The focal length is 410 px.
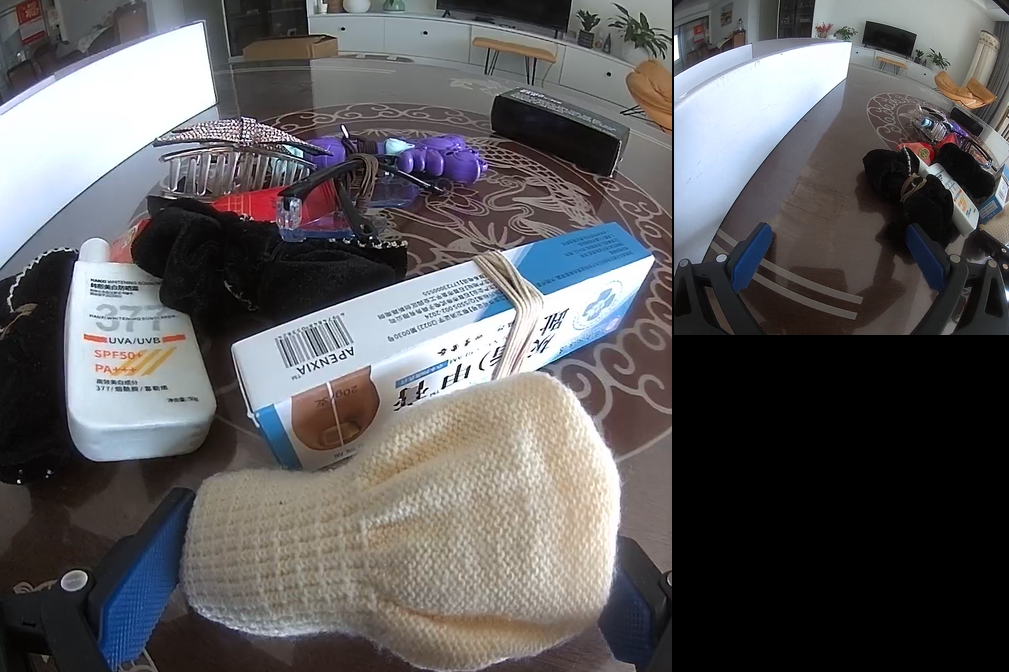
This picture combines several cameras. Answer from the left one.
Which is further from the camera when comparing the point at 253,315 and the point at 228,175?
the point at 228,175

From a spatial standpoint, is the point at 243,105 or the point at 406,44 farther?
the point at 406,44

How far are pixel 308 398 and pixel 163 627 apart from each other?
0.270 feet

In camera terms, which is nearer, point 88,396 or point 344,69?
point 88,396

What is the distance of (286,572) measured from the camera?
0.07m

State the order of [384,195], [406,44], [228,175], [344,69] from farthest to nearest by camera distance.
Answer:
[406,44]
[344,69]
[384,195]
[228,175]

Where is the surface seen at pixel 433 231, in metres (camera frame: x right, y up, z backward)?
(0.047, 0.052, -0.191)

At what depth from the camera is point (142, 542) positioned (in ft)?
0.25

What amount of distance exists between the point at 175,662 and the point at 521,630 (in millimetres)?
93

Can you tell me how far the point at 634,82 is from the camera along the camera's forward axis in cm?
121.1

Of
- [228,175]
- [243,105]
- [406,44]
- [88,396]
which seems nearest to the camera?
[88,396]

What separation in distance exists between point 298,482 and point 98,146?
329mm

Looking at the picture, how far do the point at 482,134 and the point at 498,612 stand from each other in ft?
1.02

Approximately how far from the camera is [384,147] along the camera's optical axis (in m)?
0.22

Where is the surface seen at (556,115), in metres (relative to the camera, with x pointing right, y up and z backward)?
(0.153, 0.165, -0.234)

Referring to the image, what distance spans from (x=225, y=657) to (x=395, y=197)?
0.21 metres

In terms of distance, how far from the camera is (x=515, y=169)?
0.24 m

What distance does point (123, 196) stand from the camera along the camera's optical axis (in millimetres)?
256

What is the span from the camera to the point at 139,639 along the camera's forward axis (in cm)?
6.1

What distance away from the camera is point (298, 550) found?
0.07m

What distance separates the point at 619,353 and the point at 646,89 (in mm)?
1975

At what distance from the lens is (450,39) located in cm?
205.8

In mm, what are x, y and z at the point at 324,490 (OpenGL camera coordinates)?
(-3, -32, -80)
